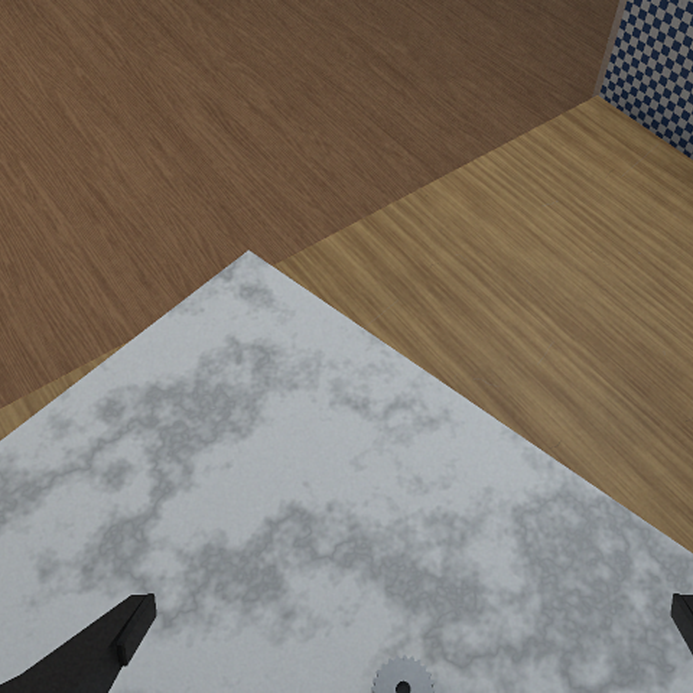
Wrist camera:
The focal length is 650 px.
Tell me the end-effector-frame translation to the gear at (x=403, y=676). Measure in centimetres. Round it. 1 centimetre left, 17 centimetres down and 17 centimetres forward
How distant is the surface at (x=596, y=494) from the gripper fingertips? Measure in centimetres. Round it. 32 centimetres
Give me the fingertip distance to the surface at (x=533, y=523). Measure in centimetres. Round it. 29 centimetres
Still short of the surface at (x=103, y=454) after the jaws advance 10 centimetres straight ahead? yes
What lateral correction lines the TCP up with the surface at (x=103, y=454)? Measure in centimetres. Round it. 21 centimetres left
